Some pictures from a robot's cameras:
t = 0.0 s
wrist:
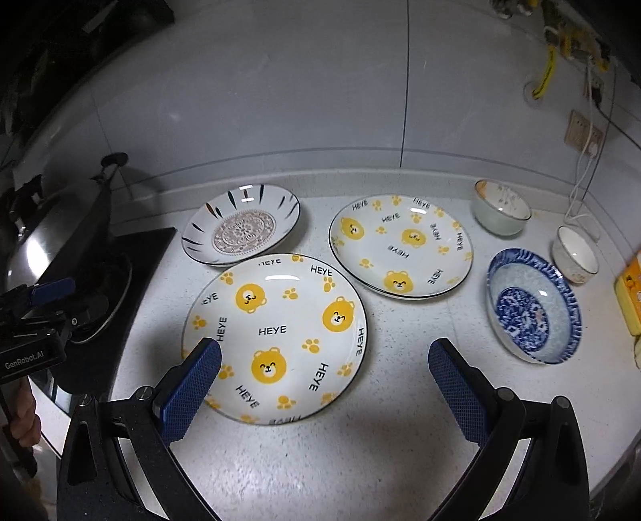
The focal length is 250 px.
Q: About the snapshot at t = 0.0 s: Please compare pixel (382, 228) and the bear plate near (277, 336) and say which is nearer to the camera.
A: The bear plate near (277, 336) is in front.
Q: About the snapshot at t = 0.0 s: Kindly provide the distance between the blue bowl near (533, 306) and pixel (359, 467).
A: approx 0.287 m
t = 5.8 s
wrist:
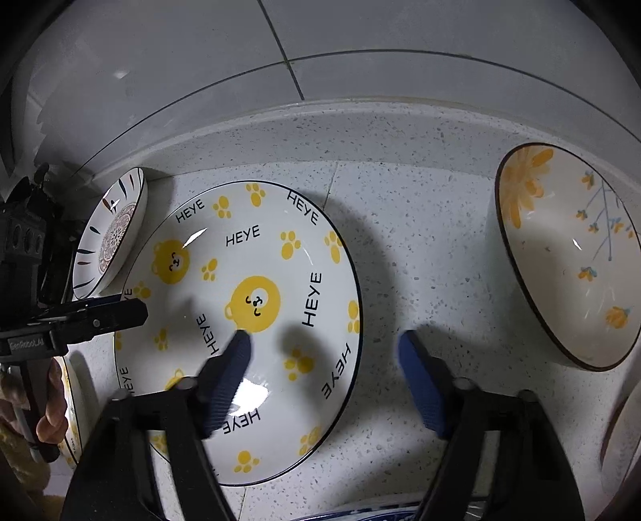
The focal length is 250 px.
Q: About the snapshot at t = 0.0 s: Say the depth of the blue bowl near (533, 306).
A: Looks like 0.240 m.
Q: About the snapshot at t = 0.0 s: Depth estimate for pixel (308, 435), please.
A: Depth: 0.193 m.
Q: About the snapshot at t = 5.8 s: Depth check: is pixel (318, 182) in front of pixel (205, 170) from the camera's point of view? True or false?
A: True.
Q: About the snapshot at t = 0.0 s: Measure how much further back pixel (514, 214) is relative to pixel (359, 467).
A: Depth difference is 0.174 m.
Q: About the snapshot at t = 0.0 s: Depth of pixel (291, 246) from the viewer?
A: Roughly 0.346 m.
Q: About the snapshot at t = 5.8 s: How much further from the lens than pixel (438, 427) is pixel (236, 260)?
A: Roughly 0.117 m farther from the camera.
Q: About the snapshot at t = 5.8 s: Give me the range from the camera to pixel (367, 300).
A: The depth is 0.154 m.
